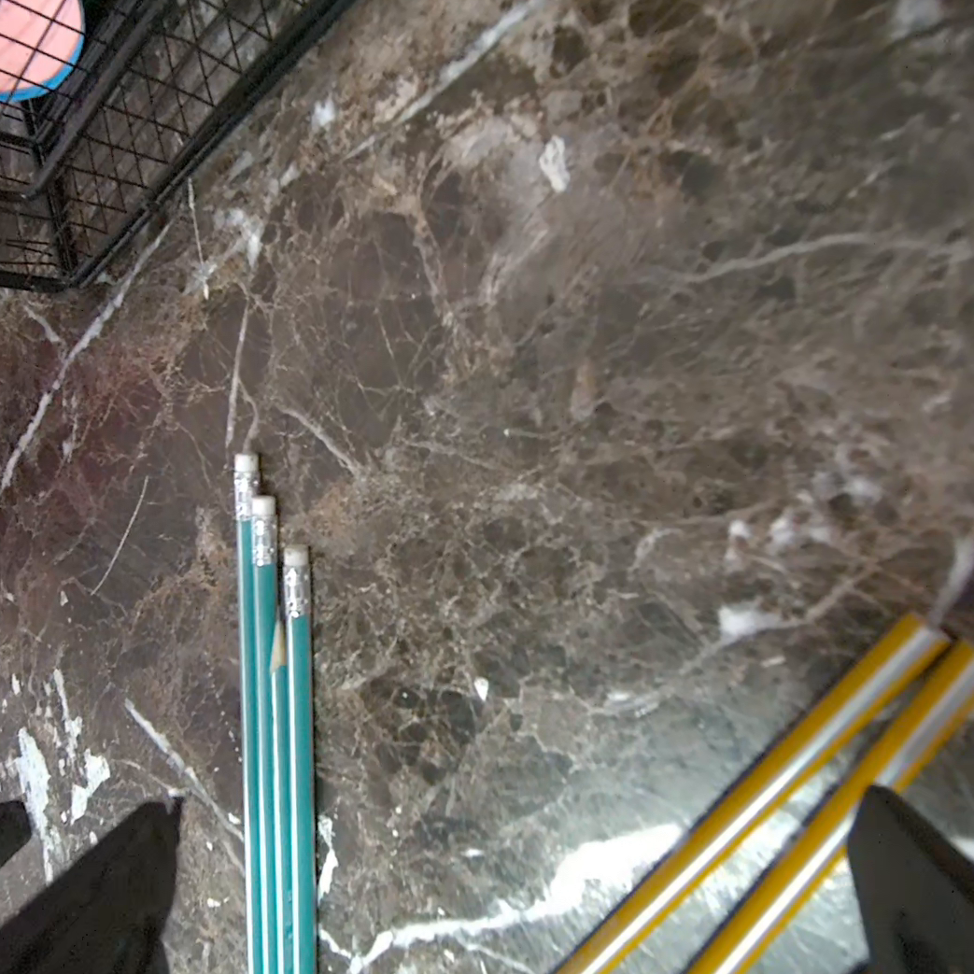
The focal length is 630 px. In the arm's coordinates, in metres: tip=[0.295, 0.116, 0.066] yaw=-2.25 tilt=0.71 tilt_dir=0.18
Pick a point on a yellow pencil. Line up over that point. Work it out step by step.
Yellow pencil: pixel (912, 644)
Spot straight below the gripper: (639, 719)
Error right in the picture ~ 0.050 m
Error up in the picture ~ 0.024 m
Picture right, in the arm's axes = (cos(yaw), sin(yaw)) = (cos(-2.25), sin(-2.25)) = (-0.628, -0.778)
Picture up, in the arm's axes = (-sin(yaw), cos(yaw)) = (0.778, -0.628)
Move = error right * picture right + error up * picture up = 0.050 * (-0.628, -0.778) + 0.024 * (0.778, -0.628) = (-0.013, -0.054) m
New position = tip + move = (0.295, 0.116) + (-0.013, -0.054) = (0.282, 0.062) m
Length of the move = sqrt((-0.013)**2 + (-0.054)**2) = 0.056 m
Lined up before the move (within 0.02 m)? 0.056 >= 0.02, so no
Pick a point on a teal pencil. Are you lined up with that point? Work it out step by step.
Teal pencil: pixel (296, 562)
Spot straight below the gripper: (639, 719)
Error right in the picture ~ -0.104 m
Error up in the picture ~ 0.025 m
Picture right, in the arm's axes = (cos(yaw), sin(yaw)) = (cos(-2.25), sin(-2.25)) = (-0.628, -0.778)
Picture up, in the arm's axes = (-sin(yaw), cos(yaw)) = (0.778, -0.628)
Move = error right * picture right + error up * picture up = -0.104 * (-0.628, -0.778) + 0.025 * (0.778, -0.628) = (0.085, 0.065) m
New position = tip + move = (0.295, 0.116) + (0.085, 0.065) = (0.380, 0.181) m
Length of the move = sqrt(0.085**2 + 0.065**2) = 0.107 m
Lined up (within 0.02 m)? 0.107 >= 0.02, so no
